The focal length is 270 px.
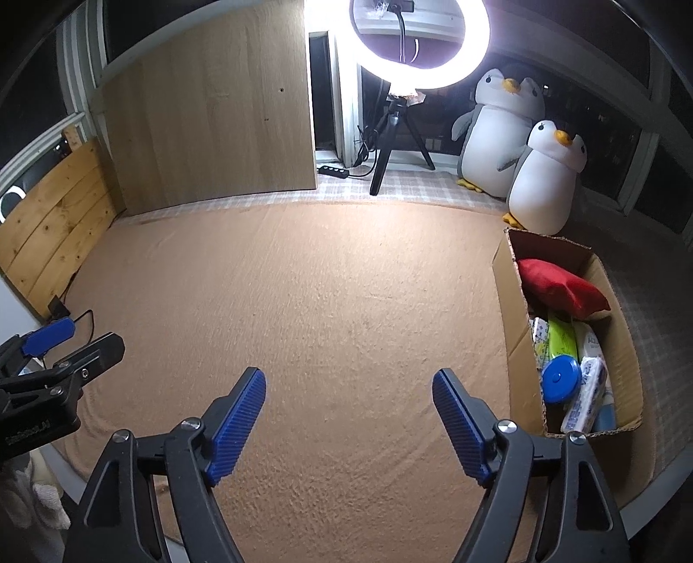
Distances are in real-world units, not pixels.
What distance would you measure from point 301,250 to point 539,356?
1.111 ft

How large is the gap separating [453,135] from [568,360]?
1.569ft

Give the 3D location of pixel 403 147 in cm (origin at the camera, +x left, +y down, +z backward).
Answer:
(-13.1, -36.0, -54.6)

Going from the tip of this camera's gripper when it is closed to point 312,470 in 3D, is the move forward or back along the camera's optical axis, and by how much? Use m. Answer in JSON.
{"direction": "forward", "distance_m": 0.074}

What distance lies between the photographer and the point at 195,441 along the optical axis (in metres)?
0.063

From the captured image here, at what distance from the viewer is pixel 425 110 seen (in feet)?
1.543

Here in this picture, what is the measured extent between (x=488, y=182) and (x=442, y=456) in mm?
484

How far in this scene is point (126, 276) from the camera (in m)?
0.380

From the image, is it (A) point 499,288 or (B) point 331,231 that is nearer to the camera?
(A) point 499,288

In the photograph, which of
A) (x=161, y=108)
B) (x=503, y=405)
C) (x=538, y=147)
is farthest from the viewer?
(x=161, y=108)

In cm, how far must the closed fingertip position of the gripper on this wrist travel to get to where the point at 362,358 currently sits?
14.4

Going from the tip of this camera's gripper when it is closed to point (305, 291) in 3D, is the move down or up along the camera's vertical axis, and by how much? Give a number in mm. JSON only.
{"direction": "up", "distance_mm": 47}

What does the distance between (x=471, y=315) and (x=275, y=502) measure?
29.0 cm

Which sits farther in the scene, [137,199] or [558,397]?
[137,199]

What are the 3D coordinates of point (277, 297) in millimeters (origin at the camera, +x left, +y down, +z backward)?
(88, -4, -327)

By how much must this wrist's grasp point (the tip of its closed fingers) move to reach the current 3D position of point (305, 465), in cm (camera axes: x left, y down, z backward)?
(3.9, 11.2, -7.6)

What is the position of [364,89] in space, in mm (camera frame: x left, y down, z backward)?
(-35, -441, -430)

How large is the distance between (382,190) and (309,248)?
0.204m

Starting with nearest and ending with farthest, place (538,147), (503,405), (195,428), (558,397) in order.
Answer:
(195,428) → (558,397) → (503,405) → (538,147)

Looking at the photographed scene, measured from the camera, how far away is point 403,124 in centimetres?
49.1

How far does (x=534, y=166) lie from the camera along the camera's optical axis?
1.003 feet

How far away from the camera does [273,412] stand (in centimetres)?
23.9

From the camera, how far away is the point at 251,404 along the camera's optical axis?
0.093 m

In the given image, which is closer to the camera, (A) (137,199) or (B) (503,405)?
(B) (503,405)

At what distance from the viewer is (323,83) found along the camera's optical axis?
16.66 inches

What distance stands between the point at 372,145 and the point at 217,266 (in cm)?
37.7

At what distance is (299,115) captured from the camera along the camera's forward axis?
39.2 centimetres
